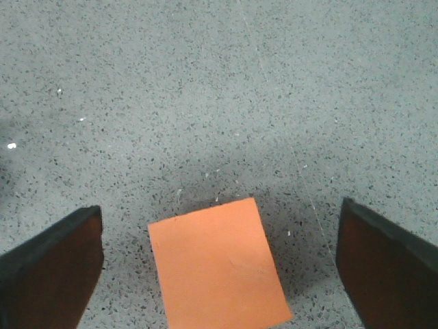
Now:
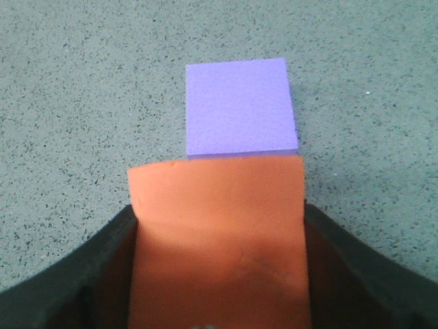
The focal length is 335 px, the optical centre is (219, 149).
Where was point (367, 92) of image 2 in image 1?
[79, 120]
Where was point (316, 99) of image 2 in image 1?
[27, 132]
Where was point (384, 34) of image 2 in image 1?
[104, 59]
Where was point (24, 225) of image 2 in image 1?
out of view
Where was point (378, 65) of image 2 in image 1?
[93, 91]
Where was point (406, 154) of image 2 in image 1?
[109, 177]
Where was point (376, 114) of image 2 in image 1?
[86, 141]
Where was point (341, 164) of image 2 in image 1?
[44, 198]
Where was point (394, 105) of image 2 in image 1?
[104, 129]
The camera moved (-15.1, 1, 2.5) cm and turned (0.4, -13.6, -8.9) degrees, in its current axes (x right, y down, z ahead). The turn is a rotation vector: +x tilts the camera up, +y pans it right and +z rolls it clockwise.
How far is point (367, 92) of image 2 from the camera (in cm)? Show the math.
In image 1: (79, 120)
Lens distortion: small
Corrected for the turn = (79, 120) rotated by (-0.4, 13.6, 8.9) degrees = (171, 110)
Shift in x = 171 - 367 = -196 px
Pixels from centre = 171 - 219 = -48 px
Depth = (focal length * move right - pixels from centre * move ahead) / shift = (335 * (-15.1) - (-48) * 2.5) / (-196) = (-5058.5 - (-120)) / (-196) = -4938.5 / (-196) = 25.2 cm
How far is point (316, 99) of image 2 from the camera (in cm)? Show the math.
In image 1: (27, 132)
Lens distortion: small
Corrected for the turn = (27, 132) rotated by (-0.4, 13.6, 8.9) degrees = (125, 115)
Shift in x = 125 - 316 = -191 px
Pixels from centre = 125 - 219 = -94 px
Depth = (focal length * move right - pixels from centre * move ahead) / shift = (335 * (-15.1) - (-94) * 2.5) / (-191) = (-5058.5 - (-235)) / (-191) = -4823.5 / (-191) = 25.3 cm
